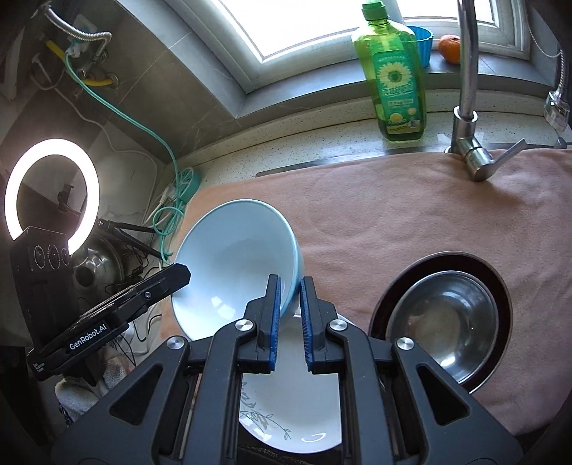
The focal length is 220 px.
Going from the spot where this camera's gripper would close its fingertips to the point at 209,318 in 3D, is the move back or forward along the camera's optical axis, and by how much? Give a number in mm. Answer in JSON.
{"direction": "forward", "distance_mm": 28}

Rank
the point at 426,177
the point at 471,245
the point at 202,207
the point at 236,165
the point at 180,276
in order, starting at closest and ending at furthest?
the point at 180,276 → the point at 471,245 → the point at 426,177 → the point at 202,207 → the point at 236,165

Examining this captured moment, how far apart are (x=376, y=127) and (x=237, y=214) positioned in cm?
35.3

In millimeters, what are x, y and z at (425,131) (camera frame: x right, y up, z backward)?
(255, 175, -321)

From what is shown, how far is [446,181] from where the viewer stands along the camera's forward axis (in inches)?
9.39

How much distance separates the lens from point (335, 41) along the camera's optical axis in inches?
13.40

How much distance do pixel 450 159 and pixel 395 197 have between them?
112 mm

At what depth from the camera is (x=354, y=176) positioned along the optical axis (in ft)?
1.04

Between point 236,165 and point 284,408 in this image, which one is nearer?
point 284,408

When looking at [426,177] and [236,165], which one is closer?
[426,177]

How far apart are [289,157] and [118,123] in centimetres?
53.6

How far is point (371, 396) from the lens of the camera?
0.144 feet

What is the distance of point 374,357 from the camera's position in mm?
65

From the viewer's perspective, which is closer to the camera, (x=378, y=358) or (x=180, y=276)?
(x=378, y=358)

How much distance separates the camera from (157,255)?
498 millimetres

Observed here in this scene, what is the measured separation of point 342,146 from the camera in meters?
0.40

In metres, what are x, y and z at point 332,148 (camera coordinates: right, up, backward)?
(0.089, 0.150, -0.404)

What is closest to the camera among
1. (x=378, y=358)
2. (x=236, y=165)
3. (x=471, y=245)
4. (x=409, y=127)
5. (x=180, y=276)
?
(x=378, y=358)

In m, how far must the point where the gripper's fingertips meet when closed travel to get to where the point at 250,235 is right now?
0.06

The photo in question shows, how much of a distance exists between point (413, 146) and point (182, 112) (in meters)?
0.51

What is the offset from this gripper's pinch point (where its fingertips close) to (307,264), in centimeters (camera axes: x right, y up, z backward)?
(2.7, -1.5, -16.3)

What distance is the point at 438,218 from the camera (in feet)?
0.76

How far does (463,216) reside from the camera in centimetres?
21.4

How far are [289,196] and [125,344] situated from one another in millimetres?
657

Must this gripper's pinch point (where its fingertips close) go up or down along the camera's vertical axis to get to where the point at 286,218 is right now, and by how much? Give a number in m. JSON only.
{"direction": "up", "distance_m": 0.048}

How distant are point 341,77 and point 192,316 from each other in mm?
458

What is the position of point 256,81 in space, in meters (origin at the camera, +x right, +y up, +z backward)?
(-0.076, 0.365, -0.467)
